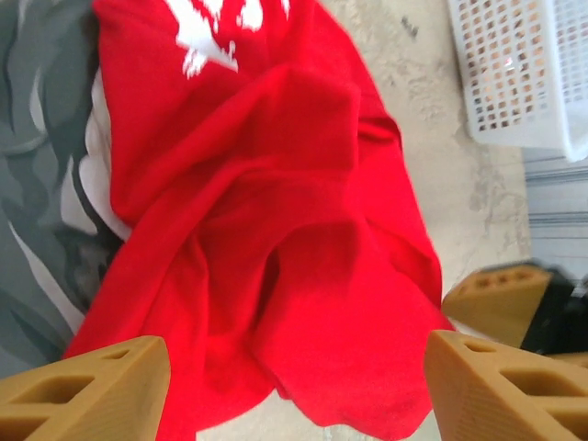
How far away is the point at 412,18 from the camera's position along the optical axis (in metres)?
0.367

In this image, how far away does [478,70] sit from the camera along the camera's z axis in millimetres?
401

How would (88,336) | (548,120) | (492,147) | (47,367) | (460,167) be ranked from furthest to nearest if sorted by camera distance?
(492,147)
(460,167)
(548,120)
(88,336)
(47,367)

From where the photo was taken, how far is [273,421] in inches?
9.23

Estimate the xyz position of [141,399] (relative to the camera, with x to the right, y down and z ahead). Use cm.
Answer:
(-3.3, 4.1, 8.0)

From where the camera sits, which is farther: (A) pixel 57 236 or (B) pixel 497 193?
(B) pixel 497 193

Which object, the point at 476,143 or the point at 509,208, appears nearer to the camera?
the point at 476,143

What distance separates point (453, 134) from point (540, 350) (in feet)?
0.859

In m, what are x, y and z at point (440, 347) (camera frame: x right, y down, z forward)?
(0.036, 0.031, 0.085)

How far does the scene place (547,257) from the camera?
632 millimetres

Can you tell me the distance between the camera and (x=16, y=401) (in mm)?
63

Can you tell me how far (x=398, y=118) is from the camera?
0.342m

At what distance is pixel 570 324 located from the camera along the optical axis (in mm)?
220

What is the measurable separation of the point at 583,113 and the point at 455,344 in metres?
0.596

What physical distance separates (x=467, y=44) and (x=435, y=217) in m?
0.204

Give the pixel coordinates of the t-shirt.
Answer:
[276, 230]

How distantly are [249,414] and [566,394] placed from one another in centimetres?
19.6

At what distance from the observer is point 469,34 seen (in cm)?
39.7
